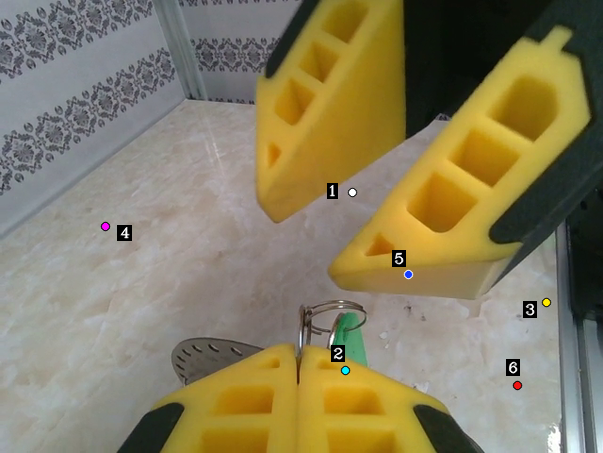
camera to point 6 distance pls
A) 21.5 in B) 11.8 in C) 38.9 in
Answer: B
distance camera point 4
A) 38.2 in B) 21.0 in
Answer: B
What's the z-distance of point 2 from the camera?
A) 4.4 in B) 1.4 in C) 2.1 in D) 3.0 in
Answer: D
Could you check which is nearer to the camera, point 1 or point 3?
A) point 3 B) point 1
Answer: A
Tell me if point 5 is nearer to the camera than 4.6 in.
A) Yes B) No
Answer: A
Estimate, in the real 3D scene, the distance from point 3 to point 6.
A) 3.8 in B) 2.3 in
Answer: A
